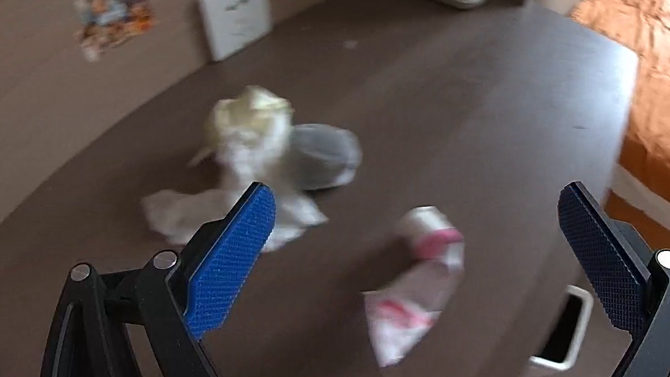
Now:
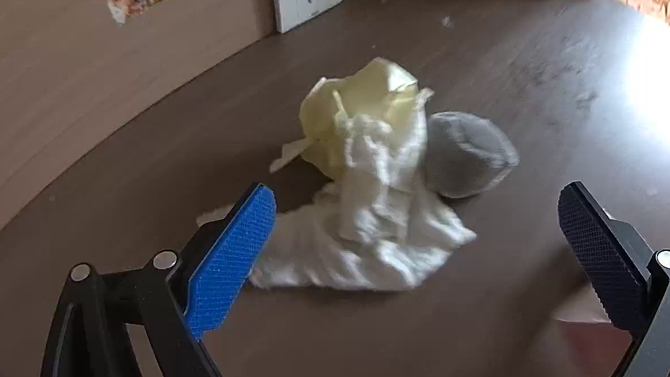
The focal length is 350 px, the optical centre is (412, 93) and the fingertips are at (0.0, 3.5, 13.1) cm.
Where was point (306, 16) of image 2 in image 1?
[238, 46]
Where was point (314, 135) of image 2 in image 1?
[213, 141]
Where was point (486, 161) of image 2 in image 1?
[320, 162]
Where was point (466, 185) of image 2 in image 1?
[313, 181]
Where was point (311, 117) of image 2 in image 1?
[209, 128]
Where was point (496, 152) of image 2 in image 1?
[334, 155]
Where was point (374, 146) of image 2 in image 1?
[239, 149]
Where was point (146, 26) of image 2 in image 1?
[113, 62]
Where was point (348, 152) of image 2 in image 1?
[226, 153]
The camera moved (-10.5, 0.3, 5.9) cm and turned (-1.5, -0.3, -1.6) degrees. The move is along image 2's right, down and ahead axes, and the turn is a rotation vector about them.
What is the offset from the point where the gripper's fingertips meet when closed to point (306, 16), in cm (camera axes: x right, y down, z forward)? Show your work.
In image 1: (238, 46)
Lens distortion: too large to triangulate
Depth by eye ≈ 32.6 cm
Right of the camera ≈ -10.3 cm
Down from the camera ≈ -7.5 cm
Offset = (right, down, depth) − fingertips = (-10.3, -7.5, 32.6) − (0.0, 3.5, 13.1) = (-10.3, -11.0, 19.5) cm
Between the fingers? no
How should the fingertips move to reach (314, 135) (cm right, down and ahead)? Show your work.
In image 1: (213, 141)
Lens distortion: too large to triangulate
Depth by eye ≈ 19.5 cm
Right of the camera ≈ -5.6 cm
Down from the camera ≈ 2.5 cm
Offset = (right, down, depth) − fingertips = (-5.6, 2.5, 19.5) − (0.0, 3.5, 13.1) = (-5.6, -1.0, 6.4) cm
Between the fingers? no
